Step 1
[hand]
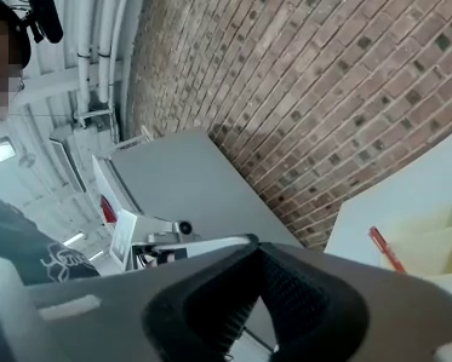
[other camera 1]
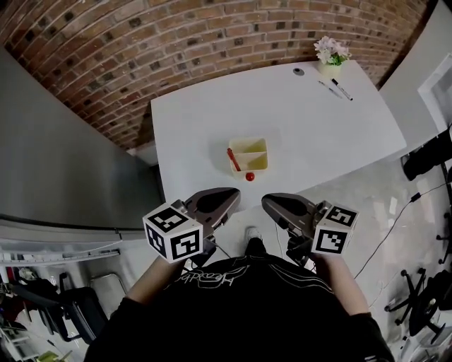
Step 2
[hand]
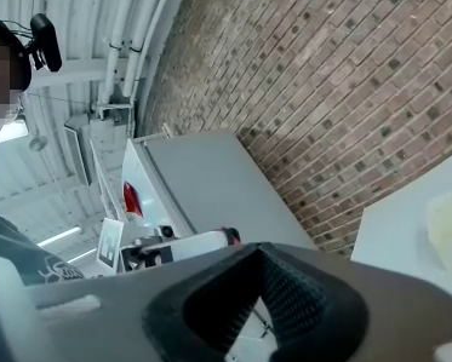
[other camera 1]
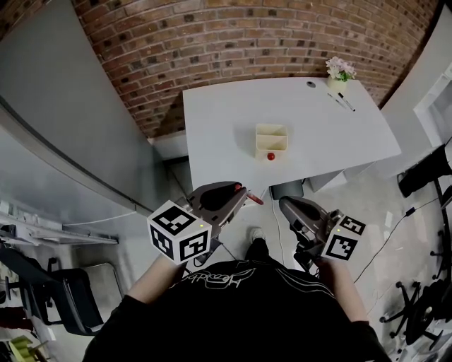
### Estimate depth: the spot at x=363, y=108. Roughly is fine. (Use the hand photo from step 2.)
542 millimeters.

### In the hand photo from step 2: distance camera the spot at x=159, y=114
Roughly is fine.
About 1667 millimeters from the camera.

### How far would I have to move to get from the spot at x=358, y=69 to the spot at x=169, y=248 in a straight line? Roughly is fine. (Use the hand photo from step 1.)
Somewhere around 665 millimeters.

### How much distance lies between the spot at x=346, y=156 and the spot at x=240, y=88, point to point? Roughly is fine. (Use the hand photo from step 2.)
The distance is about 652 millimeters.

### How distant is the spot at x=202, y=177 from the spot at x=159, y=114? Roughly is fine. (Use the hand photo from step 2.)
approx 1233 millimeters

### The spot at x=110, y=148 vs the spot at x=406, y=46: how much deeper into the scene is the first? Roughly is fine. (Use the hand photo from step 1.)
The spot at x=110, y=148 is farther by 1807 millimeters.

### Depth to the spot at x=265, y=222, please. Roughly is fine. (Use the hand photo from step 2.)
Looks like 793 millimeters.

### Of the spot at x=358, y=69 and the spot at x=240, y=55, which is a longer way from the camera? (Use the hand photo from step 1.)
The spot at x=240, y=55, I'd say.

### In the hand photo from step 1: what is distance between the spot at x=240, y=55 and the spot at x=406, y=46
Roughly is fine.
Roughly 627 millimeters.

